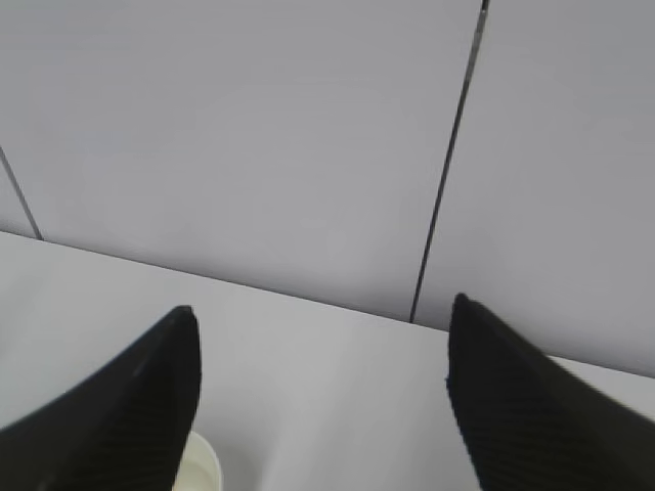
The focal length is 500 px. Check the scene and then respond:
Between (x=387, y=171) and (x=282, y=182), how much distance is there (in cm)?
8.9

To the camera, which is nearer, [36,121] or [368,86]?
[368,86]

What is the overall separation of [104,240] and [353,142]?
310 mm

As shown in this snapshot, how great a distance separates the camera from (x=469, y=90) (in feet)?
1.040

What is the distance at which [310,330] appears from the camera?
460mm

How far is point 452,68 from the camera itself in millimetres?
310

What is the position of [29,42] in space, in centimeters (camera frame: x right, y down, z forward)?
(-22.7, -13.9, 38.1)

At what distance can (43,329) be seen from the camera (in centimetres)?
45.6

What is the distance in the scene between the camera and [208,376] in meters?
0.423

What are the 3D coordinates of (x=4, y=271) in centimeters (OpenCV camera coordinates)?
(-32.6, 4.5, 50.7)

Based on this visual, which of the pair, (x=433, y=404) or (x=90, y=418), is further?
(x=433, y=404)

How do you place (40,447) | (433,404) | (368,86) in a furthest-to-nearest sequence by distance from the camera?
(433,404), (368,86), (40,447)

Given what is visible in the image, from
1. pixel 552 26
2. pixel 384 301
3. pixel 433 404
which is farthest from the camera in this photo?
pixel 384 301

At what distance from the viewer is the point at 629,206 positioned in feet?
1.135

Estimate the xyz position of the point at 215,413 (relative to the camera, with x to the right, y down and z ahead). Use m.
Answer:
(-0.091, 0.148, 0.400)

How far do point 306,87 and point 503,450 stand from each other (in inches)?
11.43

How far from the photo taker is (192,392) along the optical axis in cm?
11.2

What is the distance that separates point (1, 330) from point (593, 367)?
523 millimetres

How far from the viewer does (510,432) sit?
91 mm

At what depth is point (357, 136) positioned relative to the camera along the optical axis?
36.2 cm

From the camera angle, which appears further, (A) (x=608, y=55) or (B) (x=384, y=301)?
(B) (x=384, y=301)

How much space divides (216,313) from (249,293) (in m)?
0.038

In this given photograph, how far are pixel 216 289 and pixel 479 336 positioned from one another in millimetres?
415
